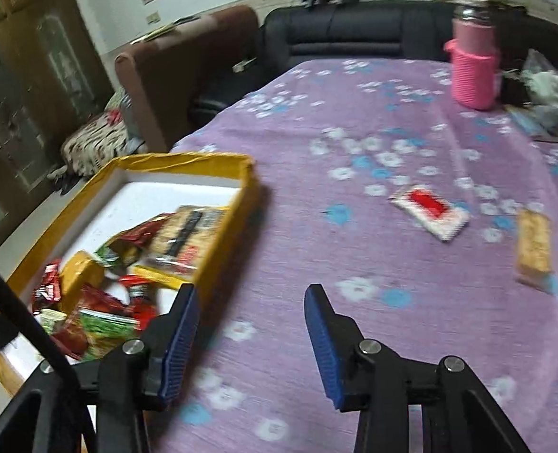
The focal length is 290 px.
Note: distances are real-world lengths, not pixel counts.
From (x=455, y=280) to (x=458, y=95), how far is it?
34.7 centimetres

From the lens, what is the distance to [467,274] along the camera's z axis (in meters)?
0.199

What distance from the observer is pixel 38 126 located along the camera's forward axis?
6.524 ft

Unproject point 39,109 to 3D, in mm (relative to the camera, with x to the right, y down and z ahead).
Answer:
(-2283, -1124, 1948)

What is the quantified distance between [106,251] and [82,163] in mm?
2223

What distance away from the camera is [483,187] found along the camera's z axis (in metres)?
0.253

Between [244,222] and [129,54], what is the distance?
46.37 inches

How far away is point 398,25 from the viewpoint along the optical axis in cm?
103.9

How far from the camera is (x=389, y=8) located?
1.042 metres

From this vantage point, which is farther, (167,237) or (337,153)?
(337,153)

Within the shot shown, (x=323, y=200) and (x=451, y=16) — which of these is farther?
(x=451, y=16)

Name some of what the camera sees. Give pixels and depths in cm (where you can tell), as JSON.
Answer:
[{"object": "tan bar", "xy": [533, 246]}, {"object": "white-and-red sachet", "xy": [431, 210], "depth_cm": 23.9}, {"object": "purple floral tablecloth", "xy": [398, 122], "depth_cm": 37.1}]

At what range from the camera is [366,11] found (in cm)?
108.8

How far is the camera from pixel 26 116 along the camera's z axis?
72.68 inches

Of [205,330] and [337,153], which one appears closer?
[205,330]

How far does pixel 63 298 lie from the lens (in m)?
0.213

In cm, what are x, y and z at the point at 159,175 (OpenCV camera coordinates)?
(-15.4, -6.6, 35.5)

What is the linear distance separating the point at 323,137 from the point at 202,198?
162 mm
